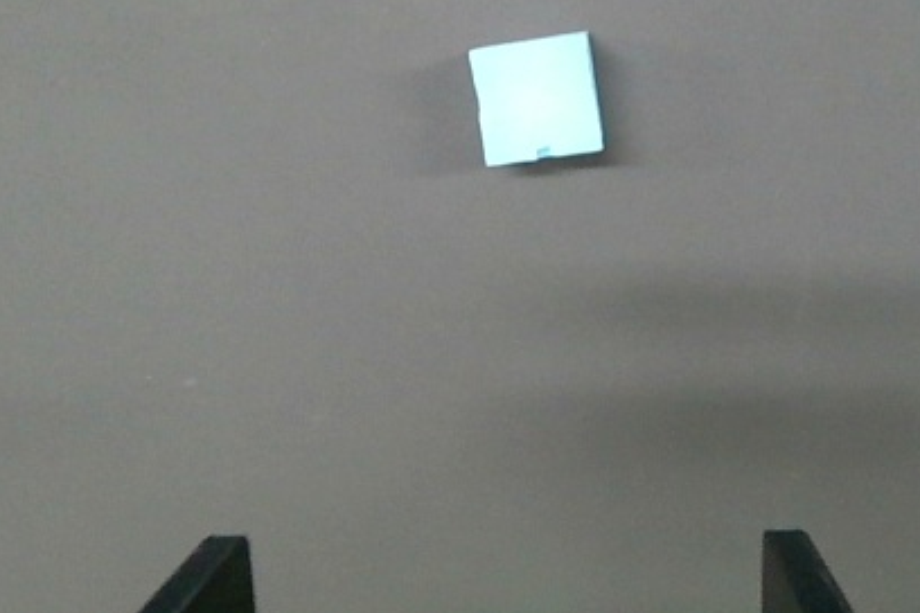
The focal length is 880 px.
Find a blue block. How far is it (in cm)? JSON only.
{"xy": [531, 82], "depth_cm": 44.4}
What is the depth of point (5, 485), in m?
0.574
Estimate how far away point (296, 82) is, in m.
0.504
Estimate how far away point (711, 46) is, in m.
0.493
